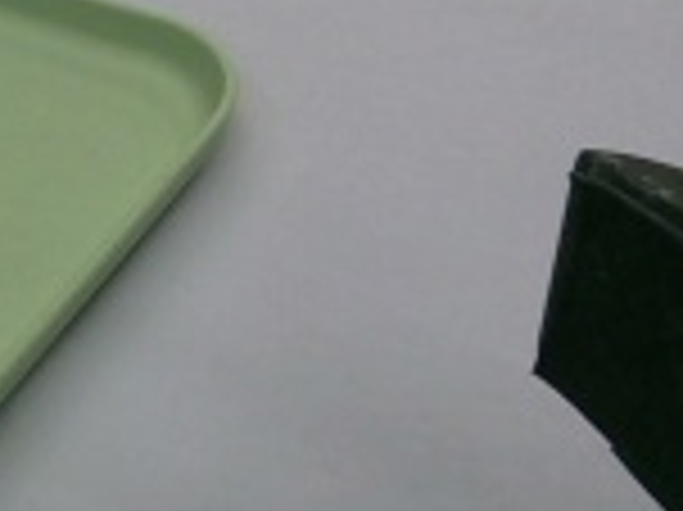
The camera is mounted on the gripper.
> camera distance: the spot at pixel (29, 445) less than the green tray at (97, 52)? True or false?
true
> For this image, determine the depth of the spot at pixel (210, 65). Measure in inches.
approx. 9.5 inches
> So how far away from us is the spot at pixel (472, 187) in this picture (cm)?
approx. 24.2 centimeters
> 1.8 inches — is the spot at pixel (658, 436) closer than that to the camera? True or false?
false
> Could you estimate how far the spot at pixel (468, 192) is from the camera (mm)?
approx. 241 millimeters
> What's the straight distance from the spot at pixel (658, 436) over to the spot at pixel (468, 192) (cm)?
approx. 14.4 centimeters
